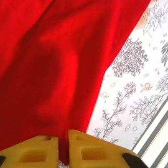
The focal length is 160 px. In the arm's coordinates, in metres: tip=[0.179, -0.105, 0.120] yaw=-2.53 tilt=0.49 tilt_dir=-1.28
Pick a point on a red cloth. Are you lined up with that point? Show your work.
Red cloth: pixel (30, 60)
Going straight down, the gripper lands at: (48, 106)
Gap right in the image ≈ -0.021 m
Gap up in the image ≈ 0.052 m
Image right, in the arm's axes = (cos(yaw), sin(yaw)) = (cos(-2.53), sin(-2.53)) = (-0.819, -0.574)
Image up, in the arm's axes = (-sin(yaw), cos(yaw)) = (0.574, -0.819)
Move = gap right × image right + gap up × image up = -0.021 × (-0.819, -0.574) + 0.052 × (0.574, -0.819) = (0.047, -0.031) m
Target = tip + move = (0.179, -0.105) + (0.047, -0.031) = (0.226, -0.136) m
Length of the move = √(0.047² + (-0.031)²) = 0.056 m
Lined up (within 0.02 m)? 0.056 ≥ 0.02, so no
